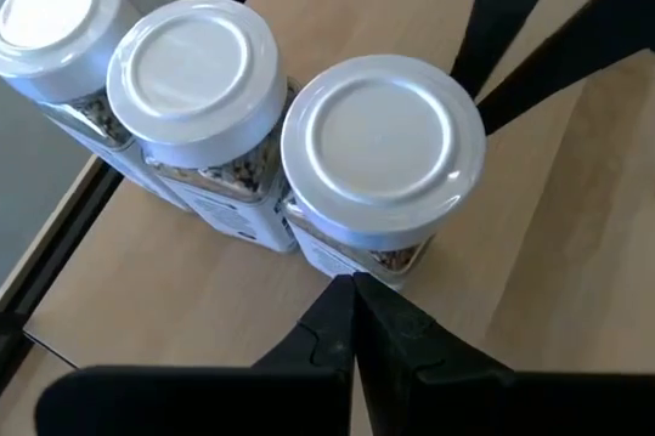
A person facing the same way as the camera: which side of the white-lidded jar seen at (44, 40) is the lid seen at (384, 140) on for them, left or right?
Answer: right
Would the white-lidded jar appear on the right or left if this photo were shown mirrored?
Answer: right
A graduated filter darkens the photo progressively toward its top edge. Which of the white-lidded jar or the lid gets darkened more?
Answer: the white-lidded jar
